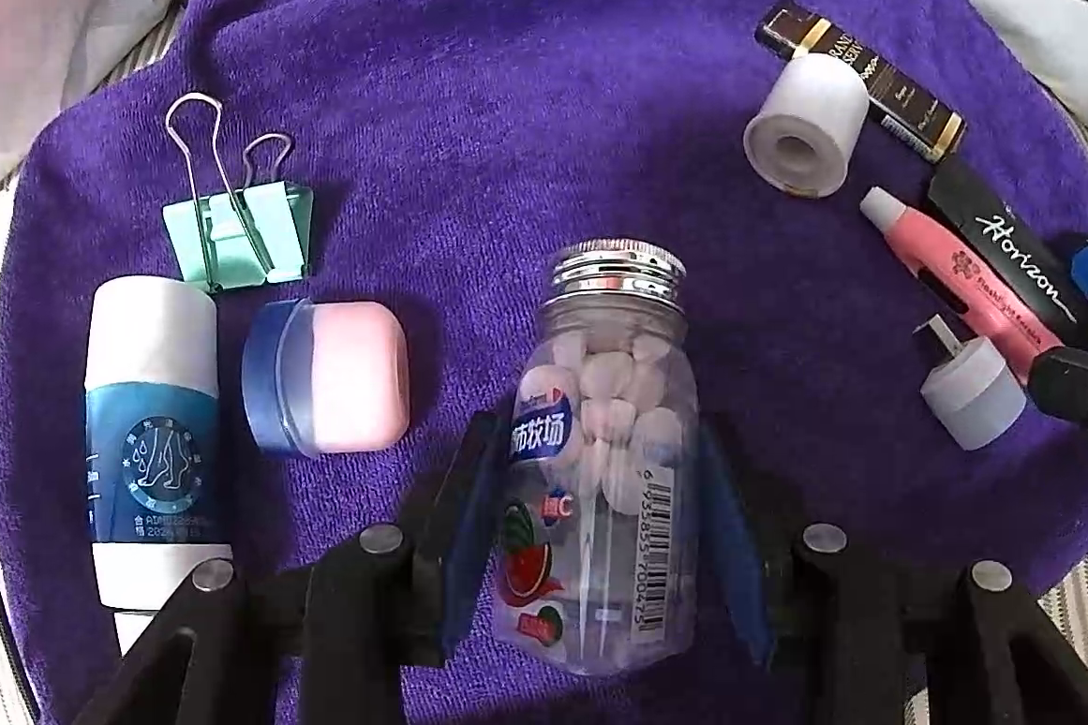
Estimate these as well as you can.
In reality, the bottle located at (602, 467) is 1.3 inches wide.
Checking the purple towel against the binder clip located at (237, 239), the one with less depth is the binder clip.
Between the bottle located at (602, 467) and the pink eraser, the greater distance from the camera belongs to the pink eraser.
